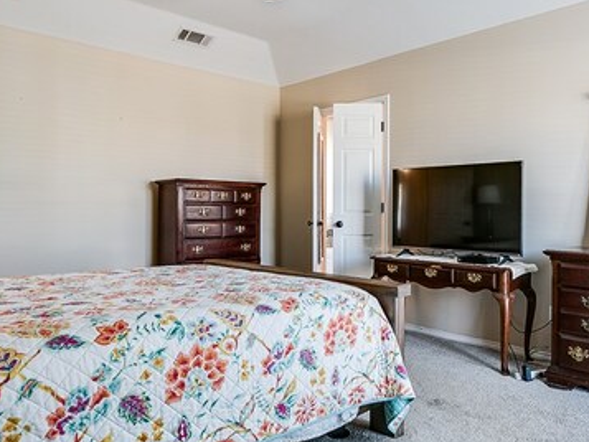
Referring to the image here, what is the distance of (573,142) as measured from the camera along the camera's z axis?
320 centimetres

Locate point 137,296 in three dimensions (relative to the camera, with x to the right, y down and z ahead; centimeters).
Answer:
(-61, 30, 209)

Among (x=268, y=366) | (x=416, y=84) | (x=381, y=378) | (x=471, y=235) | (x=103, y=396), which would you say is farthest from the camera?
(x=416, y=84)

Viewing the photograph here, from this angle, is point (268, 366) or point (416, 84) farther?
point (416, 84)

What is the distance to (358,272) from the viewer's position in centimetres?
468

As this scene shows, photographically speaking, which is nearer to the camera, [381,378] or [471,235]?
[381,378]

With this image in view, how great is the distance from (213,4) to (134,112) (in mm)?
1243

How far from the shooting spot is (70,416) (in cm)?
144

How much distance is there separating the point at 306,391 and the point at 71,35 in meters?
3.76

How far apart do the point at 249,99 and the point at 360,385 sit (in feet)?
13.3

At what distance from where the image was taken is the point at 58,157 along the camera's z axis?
4.39m

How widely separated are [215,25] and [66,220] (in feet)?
7.22

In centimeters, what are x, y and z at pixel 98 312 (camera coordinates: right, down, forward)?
(-63, 30, 176)

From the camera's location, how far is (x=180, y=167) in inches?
200

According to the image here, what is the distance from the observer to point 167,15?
14.9 ft

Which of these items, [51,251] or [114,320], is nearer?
[114,320]

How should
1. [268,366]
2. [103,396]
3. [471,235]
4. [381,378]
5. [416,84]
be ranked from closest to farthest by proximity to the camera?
[103,396] < [268,366] < [381,378] < [471,235] < [416,84]

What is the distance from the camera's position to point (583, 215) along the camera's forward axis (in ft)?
10.4

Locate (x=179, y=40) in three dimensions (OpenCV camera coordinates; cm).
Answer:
(-105, -170, 478)

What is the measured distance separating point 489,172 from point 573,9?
1288 millimetres

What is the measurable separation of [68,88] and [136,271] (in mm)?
2295

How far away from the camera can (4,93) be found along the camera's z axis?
13.6 ft

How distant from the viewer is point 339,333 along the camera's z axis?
2.07 metres
